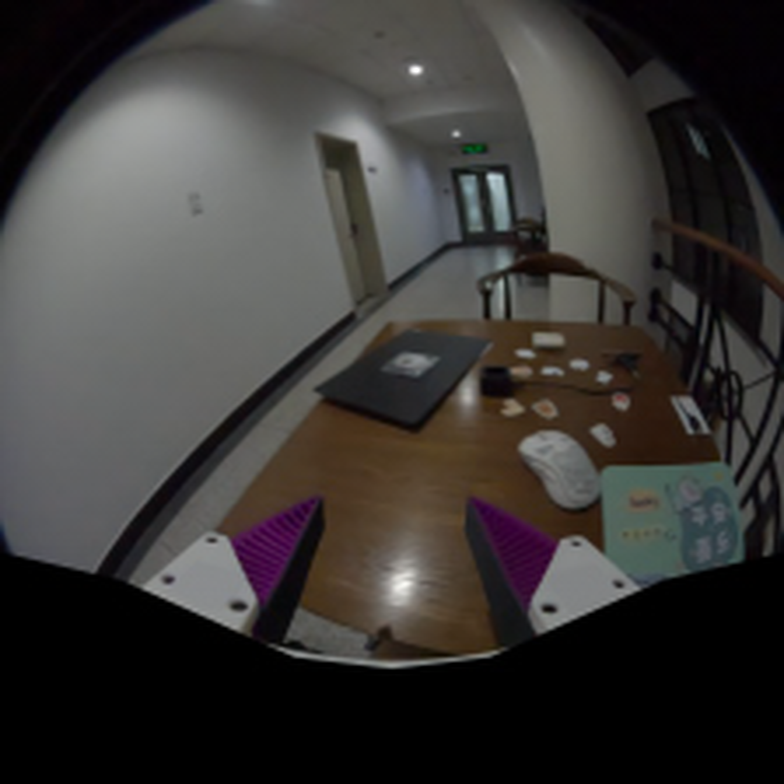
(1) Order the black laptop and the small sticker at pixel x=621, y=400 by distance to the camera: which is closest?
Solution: the small sticker
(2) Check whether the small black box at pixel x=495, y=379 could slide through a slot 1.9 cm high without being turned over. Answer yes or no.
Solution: no
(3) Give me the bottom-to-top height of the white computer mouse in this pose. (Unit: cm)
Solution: roughly 4.3 cm
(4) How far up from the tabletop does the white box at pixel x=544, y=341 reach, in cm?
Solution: roughly 1.7 cm
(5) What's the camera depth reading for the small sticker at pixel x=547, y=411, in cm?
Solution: roughly 42.5 cm
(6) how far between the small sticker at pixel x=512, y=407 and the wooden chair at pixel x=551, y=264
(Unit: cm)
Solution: roughly 109.3 cm
